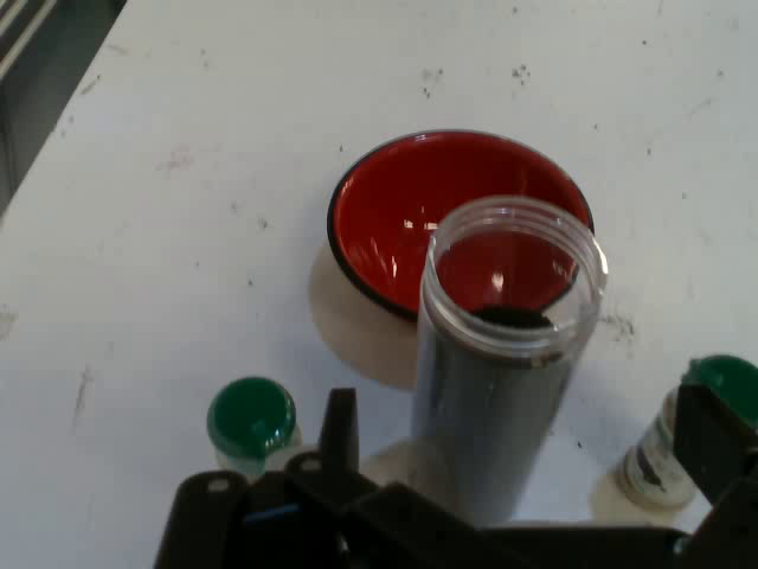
What's the depth to the green cap at (251,414)? Tell me briefly.
About 30.2 cm from the camera.

Say the depth of the red bowl. Answer in a sentence.
The camera is 47.6 cm from the red bowl.

Find the true width of the green cap at (251,414). Tell me briefly.
Just about 3.6 cm.

